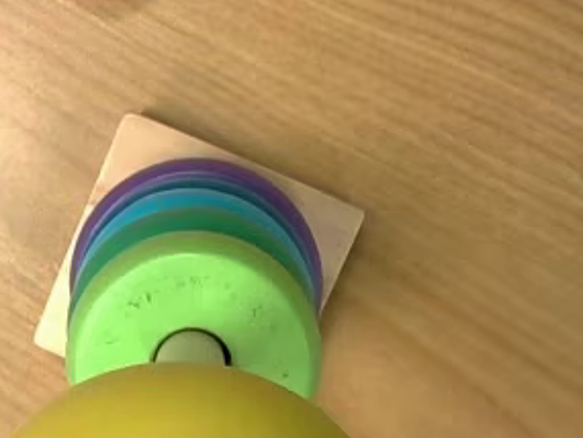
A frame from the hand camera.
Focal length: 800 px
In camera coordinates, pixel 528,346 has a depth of 29 cm.
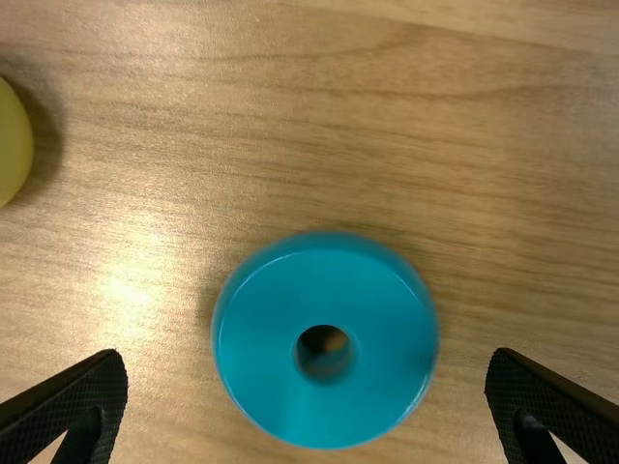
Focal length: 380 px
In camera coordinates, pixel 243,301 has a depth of 10 cm.
